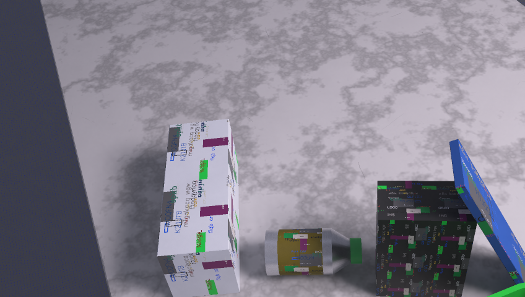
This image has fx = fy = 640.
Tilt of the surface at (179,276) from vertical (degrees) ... 0 deg
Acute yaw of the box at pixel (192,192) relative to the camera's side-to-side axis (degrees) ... 88 deg
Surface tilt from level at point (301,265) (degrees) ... 69 deg
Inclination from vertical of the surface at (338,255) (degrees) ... 35 deg
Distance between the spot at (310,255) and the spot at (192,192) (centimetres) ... 15.8 cm
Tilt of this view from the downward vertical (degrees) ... 44 deg
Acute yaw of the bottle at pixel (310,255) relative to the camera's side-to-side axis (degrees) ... 3 deg
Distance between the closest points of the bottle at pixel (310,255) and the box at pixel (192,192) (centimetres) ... 3.5 cm
